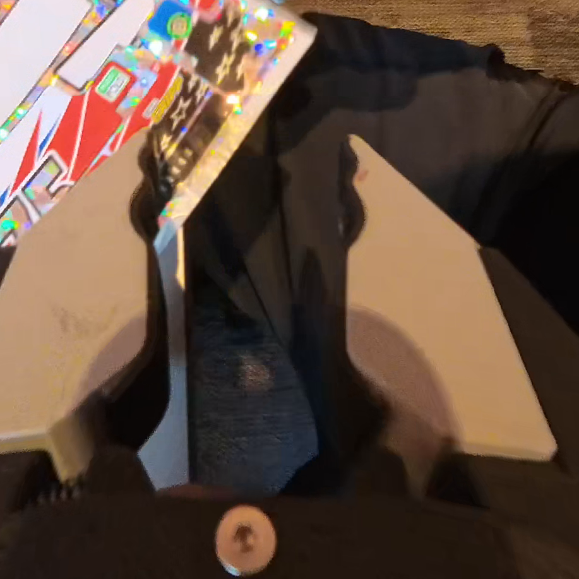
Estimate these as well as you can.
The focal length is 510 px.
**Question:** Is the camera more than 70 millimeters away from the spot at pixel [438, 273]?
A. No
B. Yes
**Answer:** B.

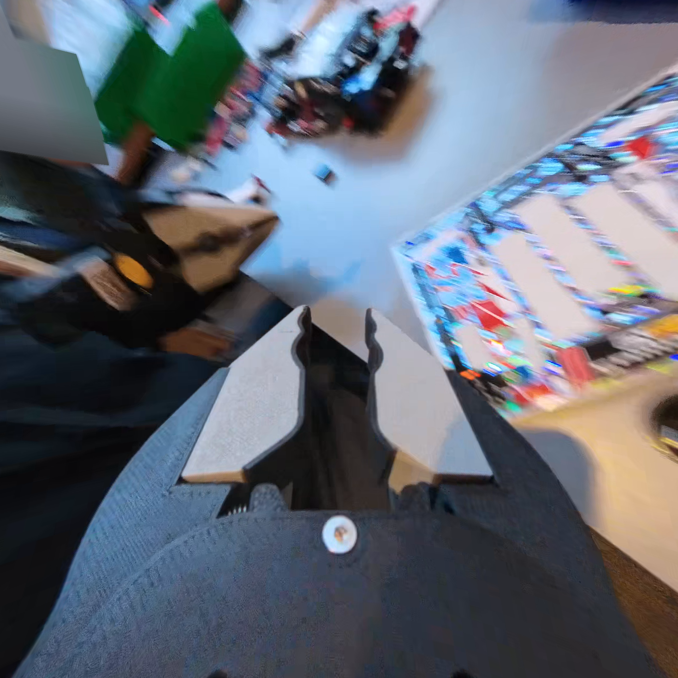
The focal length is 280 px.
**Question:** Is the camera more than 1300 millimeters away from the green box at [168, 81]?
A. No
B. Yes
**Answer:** A.

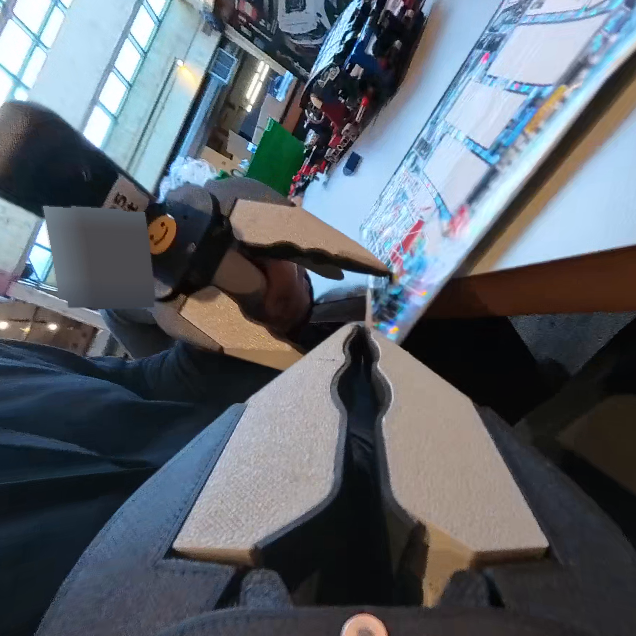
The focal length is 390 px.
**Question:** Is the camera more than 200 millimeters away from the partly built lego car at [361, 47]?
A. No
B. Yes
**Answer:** B.

